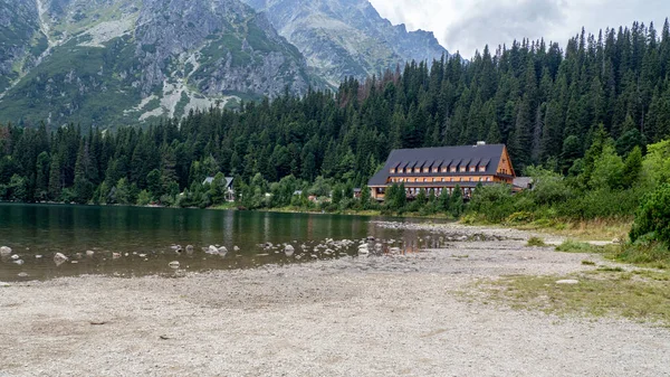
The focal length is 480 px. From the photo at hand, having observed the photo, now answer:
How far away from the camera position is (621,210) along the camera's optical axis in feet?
130

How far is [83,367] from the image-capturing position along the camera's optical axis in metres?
8.61

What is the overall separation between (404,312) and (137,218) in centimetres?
6263

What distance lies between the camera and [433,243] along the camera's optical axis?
38.5 m

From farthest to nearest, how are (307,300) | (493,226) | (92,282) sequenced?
(493,226) → (92,282) → (307,300)

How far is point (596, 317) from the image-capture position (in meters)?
12.2

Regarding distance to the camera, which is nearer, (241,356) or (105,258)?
(241,356)

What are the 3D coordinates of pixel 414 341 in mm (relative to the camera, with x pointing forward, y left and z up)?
(10305, -1718, -3291)

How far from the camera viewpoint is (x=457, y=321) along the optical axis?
39.7 ft

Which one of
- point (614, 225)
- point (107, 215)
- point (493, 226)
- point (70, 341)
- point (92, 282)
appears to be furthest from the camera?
point (107, 215)

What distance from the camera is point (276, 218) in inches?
3059

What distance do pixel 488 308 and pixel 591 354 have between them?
4.37 metres

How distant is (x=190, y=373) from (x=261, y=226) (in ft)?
159

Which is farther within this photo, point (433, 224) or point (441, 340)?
point (433, 224)

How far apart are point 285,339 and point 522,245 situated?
93.2ft

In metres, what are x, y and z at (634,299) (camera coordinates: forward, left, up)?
(14.05, -8.80, -3.24)

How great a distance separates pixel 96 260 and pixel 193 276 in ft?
27.7

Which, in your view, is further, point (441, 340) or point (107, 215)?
point (107, 215)

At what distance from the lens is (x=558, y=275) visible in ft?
62.5

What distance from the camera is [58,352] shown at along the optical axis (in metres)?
9.51

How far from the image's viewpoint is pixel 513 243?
36.9m

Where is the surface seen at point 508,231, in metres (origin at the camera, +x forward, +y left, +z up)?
(50.59, -18.34, -4.48)

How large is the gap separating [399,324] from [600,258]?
16.9 metres
